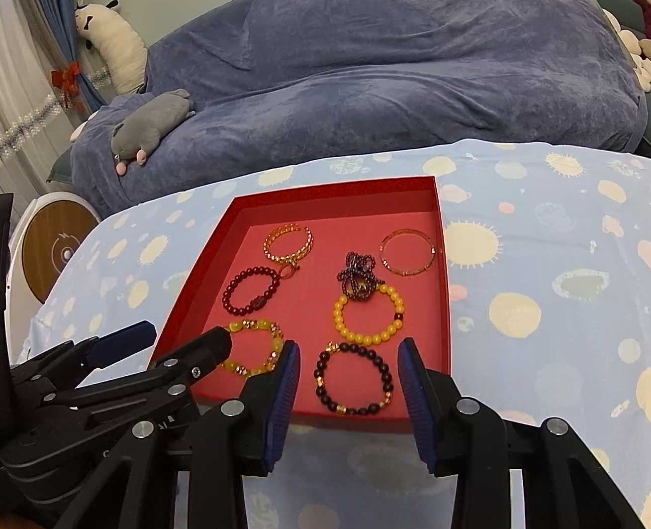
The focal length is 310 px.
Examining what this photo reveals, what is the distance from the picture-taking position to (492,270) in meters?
0.257

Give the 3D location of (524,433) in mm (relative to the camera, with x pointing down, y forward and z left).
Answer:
(48, 64, -55)

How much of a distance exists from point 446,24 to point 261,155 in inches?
34.01

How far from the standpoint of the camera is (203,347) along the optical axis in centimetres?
14.1

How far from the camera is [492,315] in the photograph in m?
0.229

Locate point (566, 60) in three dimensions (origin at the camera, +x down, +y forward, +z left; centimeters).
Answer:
(-74.8, 65.8, -83.7)

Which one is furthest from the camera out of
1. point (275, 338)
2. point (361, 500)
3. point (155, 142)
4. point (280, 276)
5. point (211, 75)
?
point (211, 75)

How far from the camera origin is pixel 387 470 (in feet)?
0.572

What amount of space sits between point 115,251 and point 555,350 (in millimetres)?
674

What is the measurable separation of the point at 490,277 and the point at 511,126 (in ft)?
2.298

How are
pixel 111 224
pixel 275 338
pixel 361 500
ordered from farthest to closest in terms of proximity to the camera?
1. pixel 111 224
2. pixel 275 338
3. pixel 361 500

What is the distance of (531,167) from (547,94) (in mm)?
597

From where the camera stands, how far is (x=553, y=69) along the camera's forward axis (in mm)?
676

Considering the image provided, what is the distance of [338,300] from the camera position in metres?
0.278

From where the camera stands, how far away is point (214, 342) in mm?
150

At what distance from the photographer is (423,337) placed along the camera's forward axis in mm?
235

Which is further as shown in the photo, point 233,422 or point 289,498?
point 289,498

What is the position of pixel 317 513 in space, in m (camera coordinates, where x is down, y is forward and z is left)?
(0.172, 0.163, 0.009)

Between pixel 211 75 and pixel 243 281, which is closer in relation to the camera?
pixel 243 281

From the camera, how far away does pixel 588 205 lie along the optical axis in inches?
10.67

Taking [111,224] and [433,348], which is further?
[111,224]

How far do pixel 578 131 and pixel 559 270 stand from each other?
2.591 ft

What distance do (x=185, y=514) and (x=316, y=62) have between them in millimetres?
1317
